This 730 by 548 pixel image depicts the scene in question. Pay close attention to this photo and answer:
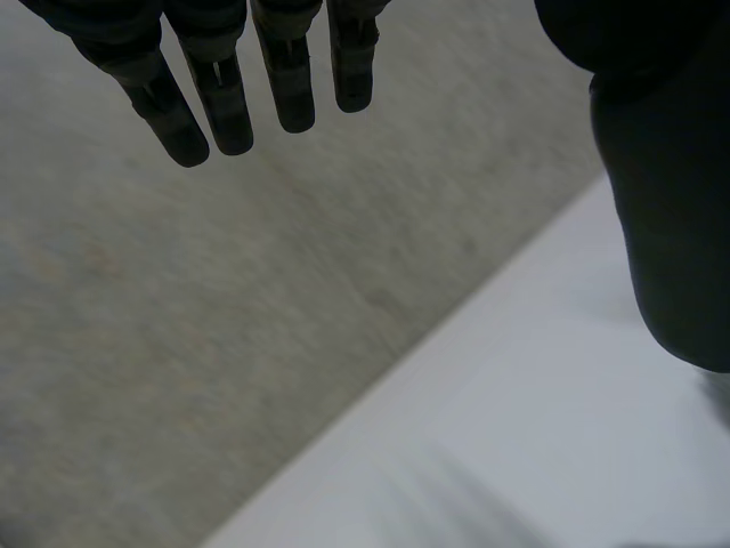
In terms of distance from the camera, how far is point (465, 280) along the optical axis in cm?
77.7

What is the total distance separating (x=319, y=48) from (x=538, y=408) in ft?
1.950

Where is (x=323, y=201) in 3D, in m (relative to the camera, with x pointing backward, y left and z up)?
(-0.697, 0.066, 0.119)

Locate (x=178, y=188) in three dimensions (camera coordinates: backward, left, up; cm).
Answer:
(-63.3, 26.6, 12.6)

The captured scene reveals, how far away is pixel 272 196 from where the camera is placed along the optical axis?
673mm

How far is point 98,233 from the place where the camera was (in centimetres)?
60.4

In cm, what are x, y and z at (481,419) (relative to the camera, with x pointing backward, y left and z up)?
(-48.1, -12.5, -15.3)

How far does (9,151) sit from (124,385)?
33.9 cm

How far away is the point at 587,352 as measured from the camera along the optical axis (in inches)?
18.06

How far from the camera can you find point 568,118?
834 mm

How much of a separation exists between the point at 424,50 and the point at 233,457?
714 mm

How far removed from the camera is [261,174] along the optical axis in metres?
0.667

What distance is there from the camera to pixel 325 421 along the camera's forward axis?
2.321ft

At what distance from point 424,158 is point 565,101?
31.5 centimetres

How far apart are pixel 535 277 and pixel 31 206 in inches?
27.89

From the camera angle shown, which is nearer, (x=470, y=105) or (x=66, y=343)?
(x=66, y=343)

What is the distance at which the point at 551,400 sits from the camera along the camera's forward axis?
434mm

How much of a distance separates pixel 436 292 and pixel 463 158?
0.777ft

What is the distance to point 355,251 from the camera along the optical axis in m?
0.715
